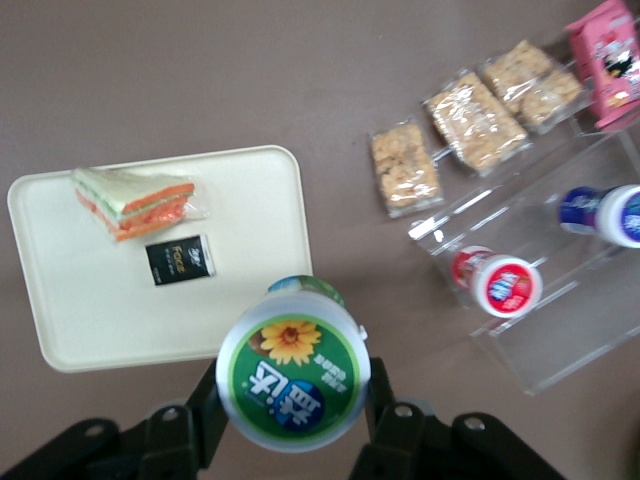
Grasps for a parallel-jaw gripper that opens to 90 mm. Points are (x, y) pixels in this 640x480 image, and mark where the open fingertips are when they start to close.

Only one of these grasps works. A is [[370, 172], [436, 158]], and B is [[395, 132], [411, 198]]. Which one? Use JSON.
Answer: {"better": "A", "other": "finger_hits_object"}

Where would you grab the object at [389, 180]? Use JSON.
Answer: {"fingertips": [[370, 171], [435, 160]]}

